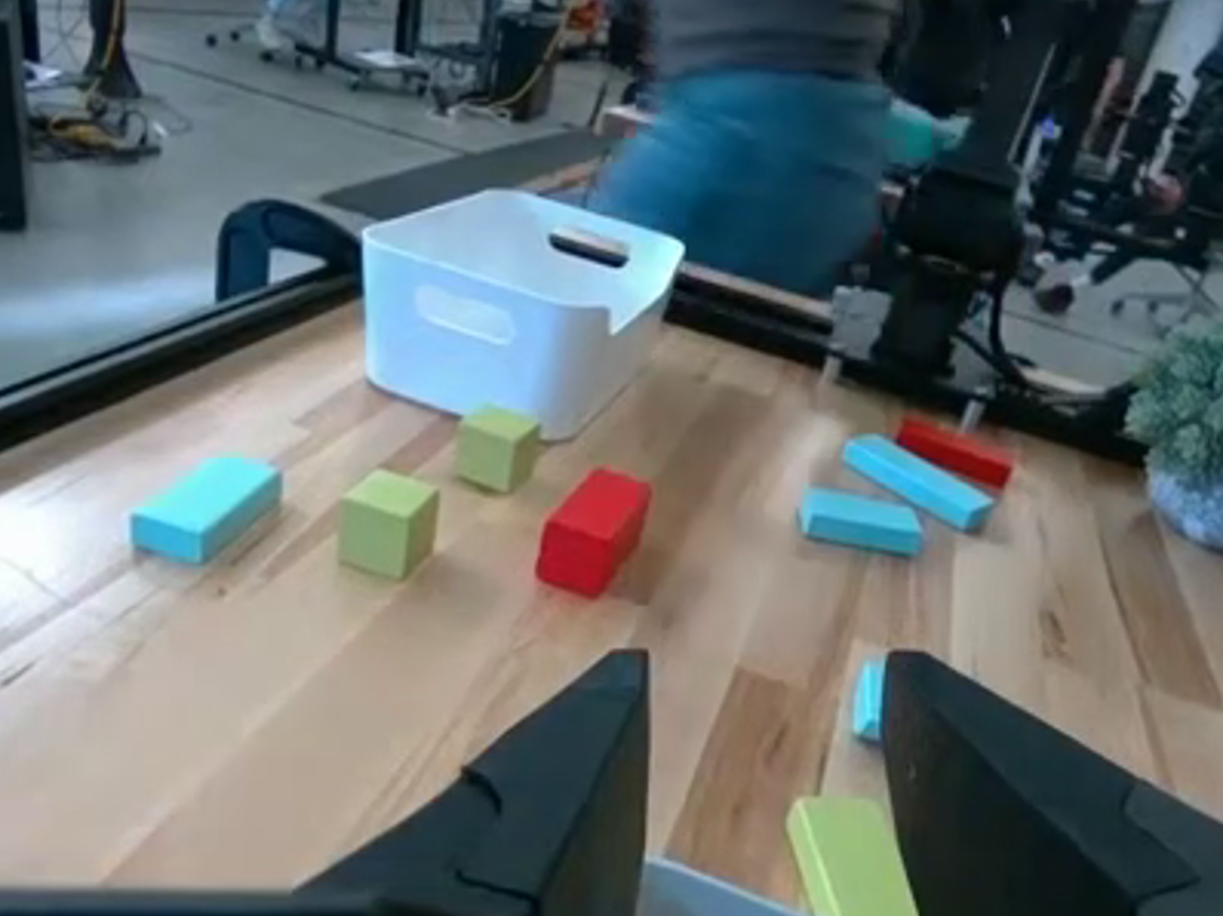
Query: right or left: where does the yellow-green cube at pixel (388, 521) have to go to get to the small teal block at pixel (198, 517)?
Result: left
Query: For grasp planning: is the width of the yellow-green cube at pixel (388, 521) less than 7 cm?
Result: Yes.
